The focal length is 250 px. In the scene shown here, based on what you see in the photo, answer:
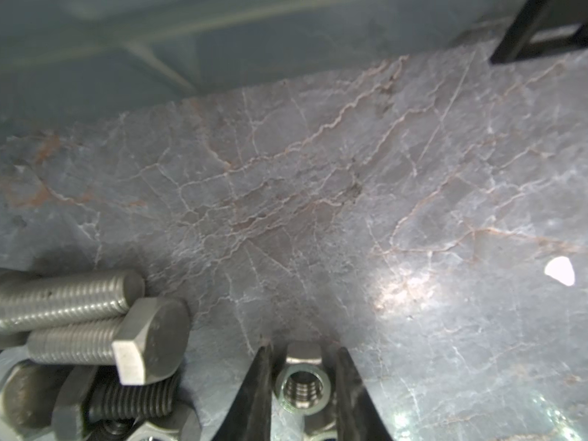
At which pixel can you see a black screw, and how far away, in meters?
(133, 401), 0.088 meters

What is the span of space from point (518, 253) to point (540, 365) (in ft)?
0.15

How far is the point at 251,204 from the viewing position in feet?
0.29

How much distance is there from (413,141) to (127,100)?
94 millimetres

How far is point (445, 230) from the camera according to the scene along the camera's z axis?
8.6cm

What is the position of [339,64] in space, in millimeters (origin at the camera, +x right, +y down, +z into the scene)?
(14, -46, 76)

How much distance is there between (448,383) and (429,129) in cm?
9.3

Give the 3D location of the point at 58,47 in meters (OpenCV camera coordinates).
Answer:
(-0.074, -0.051, 0.079)

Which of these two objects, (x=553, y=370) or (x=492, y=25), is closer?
(x=492, y=25)

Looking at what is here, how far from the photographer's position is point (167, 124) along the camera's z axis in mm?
83

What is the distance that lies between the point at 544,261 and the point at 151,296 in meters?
0.15

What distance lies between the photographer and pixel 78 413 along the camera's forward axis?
82 millimetres

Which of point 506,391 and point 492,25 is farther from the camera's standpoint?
point 506,391

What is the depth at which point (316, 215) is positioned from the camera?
0.285ft

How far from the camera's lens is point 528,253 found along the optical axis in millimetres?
86

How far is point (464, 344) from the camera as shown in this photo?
0.09 metres

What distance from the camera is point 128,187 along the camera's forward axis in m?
0.09

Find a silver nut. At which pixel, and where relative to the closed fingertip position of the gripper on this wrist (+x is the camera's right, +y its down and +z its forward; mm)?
(301, 385), offset (0, 8, -3)
